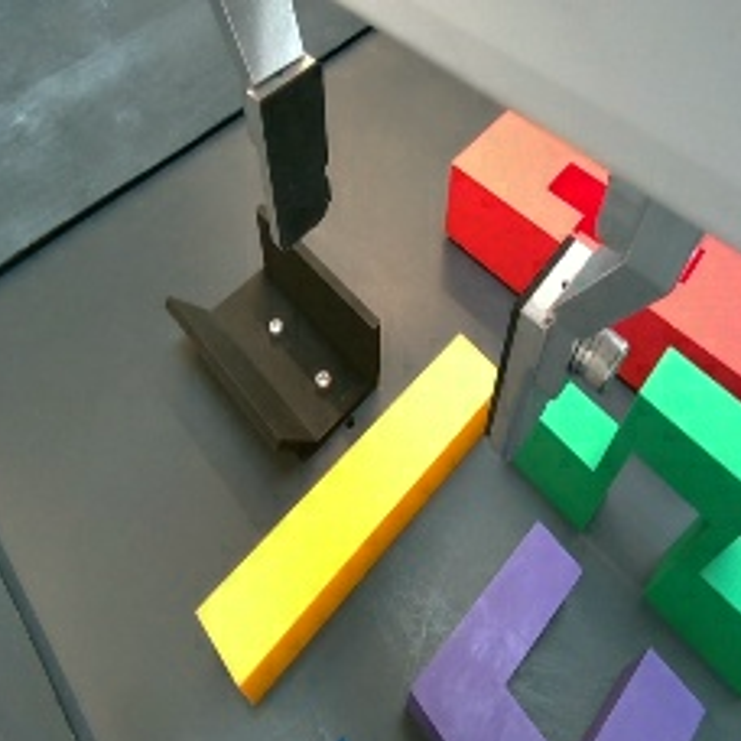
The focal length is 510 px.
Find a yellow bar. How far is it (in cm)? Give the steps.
Location: (352, 524)
Edges: (316, 481), (388, 546)
Span in the image = sqrt((388 - 316)**2 + (546 - 481)**2) = 97 px
Physical span ~ 5.2 cm
Distance from the camera = focal length * physical span / span in the image = 510 * 5.2 / 97 = 27.3 cm
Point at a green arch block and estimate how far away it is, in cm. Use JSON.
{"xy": [658, 459], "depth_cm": 23.8}
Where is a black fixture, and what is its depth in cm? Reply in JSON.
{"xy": [281, 342], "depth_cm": 36.2}
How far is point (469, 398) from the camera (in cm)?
30.5
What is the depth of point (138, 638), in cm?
28.1
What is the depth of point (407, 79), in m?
0.52
